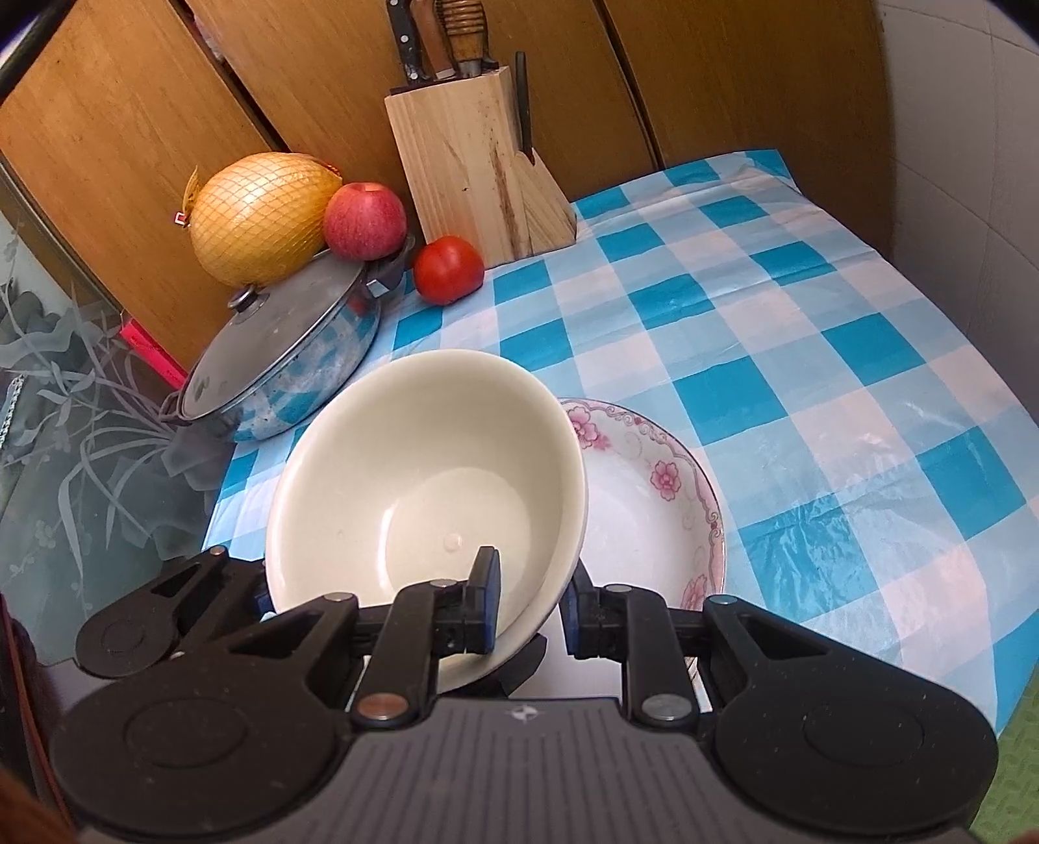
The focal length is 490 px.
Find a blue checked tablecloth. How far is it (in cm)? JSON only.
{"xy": [812, 364], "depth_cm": 25.8}
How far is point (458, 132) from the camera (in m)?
0.367
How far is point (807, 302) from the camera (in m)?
0.290
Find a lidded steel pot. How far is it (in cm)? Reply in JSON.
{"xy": [286, 351], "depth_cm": 36.1}
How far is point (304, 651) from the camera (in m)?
0.067
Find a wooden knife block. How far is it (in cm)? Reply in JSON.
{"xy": [475, 176], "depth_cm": 40.3}
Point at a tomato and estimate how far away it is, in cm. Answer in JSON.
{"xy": [449, 268], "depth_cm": 42.9}
